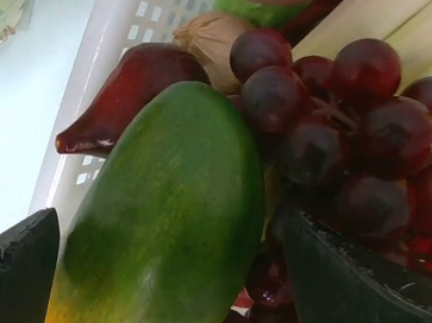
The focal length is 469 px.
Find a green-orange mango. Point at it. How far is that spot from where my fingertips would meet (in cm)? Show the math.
Where the fingertips would meet: pixel (167, 216), depth ~ 14.9 cm
Green-orange mango: pixel (163, 235), depth ~ 13.3 cm
Forward = object depth - fingertip depth = 13.3 - 14.9 = -1.6 cm
Right of the fingertips ~ -0.1 cm
Down from the fingertips ~ 0.4 cm
Straight-line distance = sqrt(forward**2 + right**2 + down**2) = sqrt((-1.6)**2 + (-0.1)**2 + 0.4**2) = 1.7 cm
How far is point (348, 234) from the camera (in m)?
0.132
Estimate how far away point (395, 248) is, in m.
0.130
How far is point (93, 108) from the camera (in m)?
0.183
